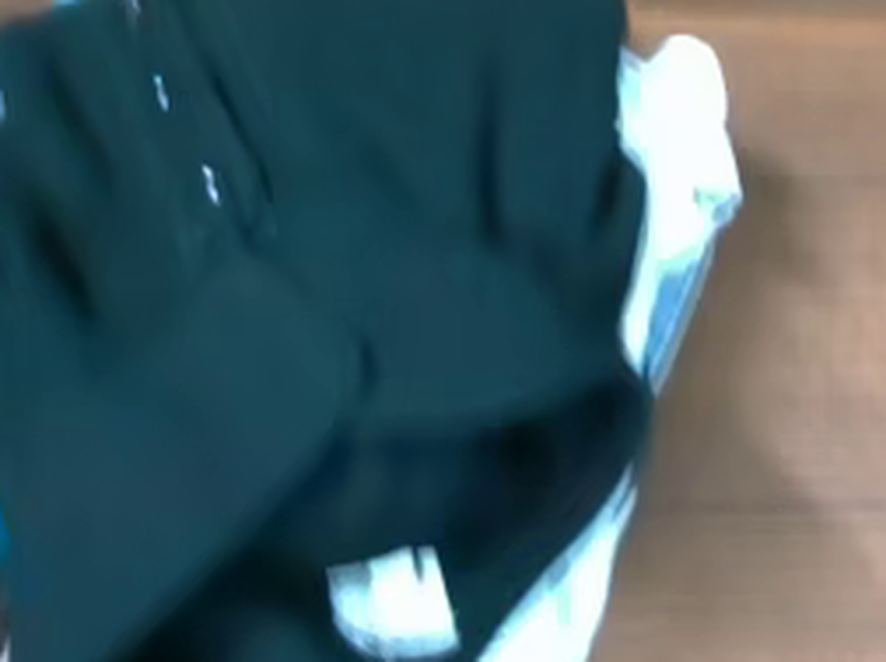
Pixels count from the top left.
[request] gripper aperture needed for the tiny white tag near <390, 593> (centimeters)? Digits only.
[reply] 2.9
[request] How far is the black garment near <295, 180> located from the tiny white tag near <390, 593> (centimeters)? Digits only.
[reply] 11.4
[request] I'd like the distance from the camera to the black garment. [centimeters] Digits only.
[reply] 31.9
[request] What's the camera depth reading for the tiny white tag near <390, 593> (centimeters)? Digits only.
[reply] 29.8
